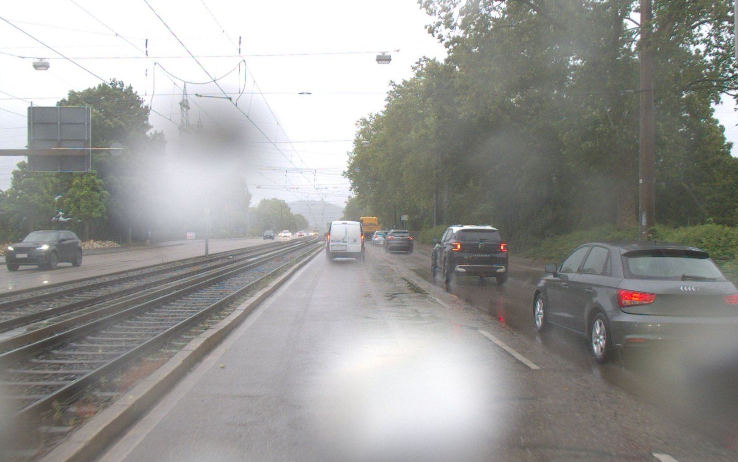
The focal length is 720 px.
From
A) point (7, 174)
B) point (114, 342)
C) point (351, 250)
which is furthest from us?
point (7, 174)

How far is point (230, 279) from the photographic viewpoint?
23969 mm

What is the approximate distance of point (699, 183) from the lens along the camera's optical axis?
98.6 ft

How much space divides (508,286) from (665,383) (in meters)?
12.4

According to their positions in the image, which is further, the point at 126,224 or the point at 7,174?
the point at 126,224

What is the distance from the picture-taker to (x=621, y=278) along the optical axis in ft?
26.7

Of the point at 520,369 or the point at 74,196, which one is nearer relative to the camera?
the point at 520,369

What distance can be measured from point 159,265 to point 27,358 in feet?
73.8

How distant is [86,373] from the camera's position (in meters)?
8.32

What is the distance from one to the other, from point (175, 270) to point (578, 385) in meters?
23.8

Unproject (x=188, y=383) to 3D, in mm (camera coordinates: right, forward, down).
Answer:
(-1699, 6740, 1368)

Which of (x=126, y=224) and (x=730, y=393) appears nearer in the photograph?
(x=730, y=393)

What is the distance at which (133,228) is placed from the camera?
76.2m

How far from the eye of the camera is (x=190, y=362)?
7.50 metres

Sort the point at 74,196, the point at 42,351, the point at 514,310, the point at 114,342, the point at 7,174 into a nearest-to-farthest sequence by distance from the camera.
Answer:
the point at 42,351 → the point at 114,342 → the point at 514,310 → the point at 7,174 → the point at 74,196

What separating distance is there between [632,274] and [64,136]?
38.9 meters

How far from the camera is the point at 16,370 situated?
8541 millimetres

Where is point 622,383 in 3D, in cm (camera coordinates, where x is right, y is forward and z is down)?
(268, 762, 154)

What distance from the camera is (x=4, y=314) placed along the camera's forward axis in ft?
46.5

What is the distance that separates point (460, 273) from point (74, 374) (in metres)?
12.7

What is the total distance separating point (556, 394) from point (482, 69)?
19.8 meters

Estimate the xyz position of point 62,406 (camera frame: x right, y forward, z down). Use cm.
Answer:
(-276, 643, 150)

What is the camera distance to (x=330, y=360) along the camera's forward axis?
319 inches
